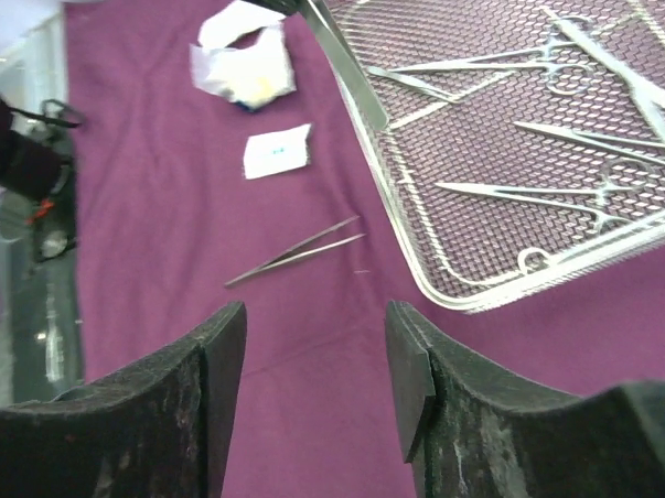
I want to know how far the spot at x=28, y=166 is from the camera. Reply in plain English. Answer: Depth: 45.8 cm.
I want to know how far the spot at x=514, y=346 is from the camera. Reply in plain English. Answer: Depth: 29.0 cm.
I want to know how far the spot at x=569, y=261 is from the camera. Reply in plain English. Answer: Depth: 23.2 cm.
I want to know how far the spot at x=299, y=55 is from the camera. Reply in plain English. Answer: Depth: 43.6 cm.
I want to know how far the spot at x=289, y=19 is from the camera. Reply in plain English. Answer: Depth: 45.5 cm.
